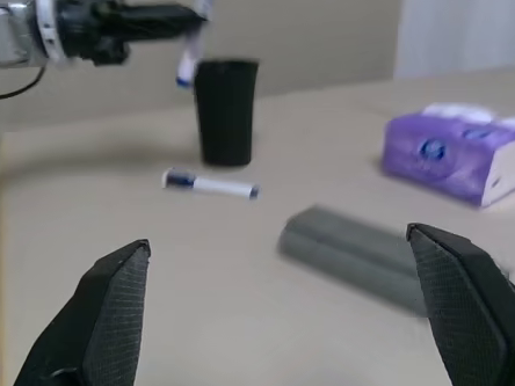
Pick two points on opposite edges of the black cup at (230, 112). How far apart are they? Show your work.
Physical size ~ 6.2 cm
Edges: (197, 110), (252, 114)
Apparent size = sqrt((252 - 197)**2 + (114 - 110)**2) = 55 px
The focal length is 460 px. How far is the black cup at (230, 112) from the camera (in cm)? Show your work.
Distance from the camera = focal length * physical size / apparent size = 460 * 6.2 / 55 = 51.9 cm
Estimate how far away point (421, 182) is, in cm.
47.5
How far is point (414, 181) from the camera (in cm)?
48.1
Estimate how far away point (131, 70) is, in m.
1.105
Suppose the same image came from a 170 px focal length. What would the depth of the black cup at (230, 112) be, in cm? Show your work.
Distance from the camera = focal length * physical size / apparent size = 170 * 6.2 / 55 = 19.2 cm
